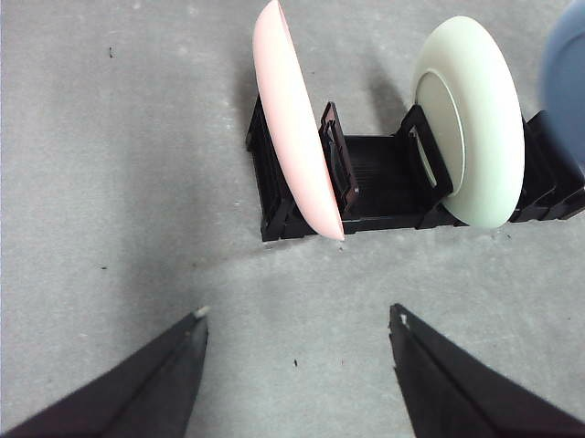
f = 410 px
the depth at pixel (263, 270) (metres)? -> 0.386
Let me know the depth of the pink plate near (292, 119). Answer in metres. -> 0.271
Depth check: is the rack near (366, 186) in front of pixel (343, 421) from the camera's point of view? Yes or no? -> No
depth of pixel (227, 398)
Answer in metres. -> 0.330
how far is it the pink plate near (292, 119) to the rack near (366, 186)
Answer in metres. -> 0.201
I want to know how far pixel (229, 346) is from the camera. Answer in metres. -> 0.348
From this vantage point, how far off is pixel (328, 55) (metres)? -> 0.547
